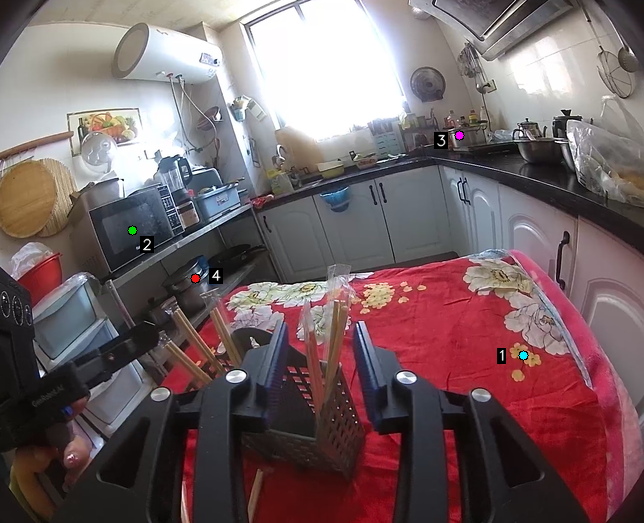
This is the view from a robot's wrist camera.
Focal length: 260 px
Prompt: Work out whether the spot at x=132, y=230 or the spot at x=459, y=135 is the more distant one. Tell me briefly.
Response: The spot at x=459, y=135 is the more distant one.

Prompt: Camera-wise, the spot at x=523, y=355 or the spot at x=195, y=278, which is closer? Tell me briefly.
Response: The spot at x=523, y=355 is closest.

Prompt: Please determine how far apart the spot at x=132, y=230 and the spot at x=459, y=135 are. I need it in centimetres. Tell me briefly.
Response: I get 169.7 cm.

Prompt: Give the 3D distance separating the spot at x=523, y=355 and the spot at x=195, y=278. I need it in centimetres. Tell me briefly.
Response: Somewhere around 123.4 cm.

